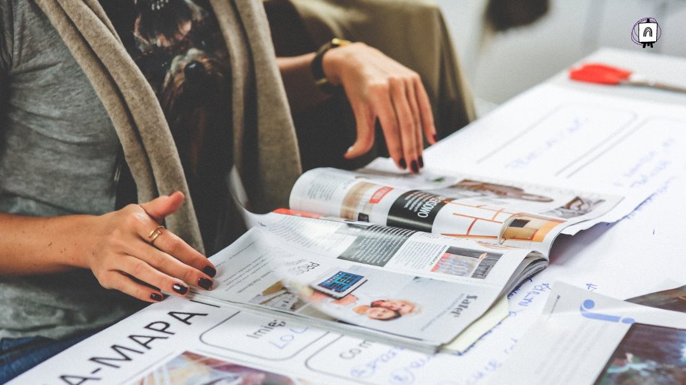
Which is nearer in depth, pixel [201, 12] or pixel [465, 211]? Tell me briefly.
Pixel [465, 211].

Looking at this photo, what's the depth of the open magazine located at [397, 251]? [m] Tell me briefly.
Approximately 0.936 m.

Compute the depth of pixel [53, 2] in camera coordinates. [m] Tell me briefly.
About 1.070 m.

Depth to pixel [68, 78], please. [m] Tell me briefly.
1.100 m from the camera.

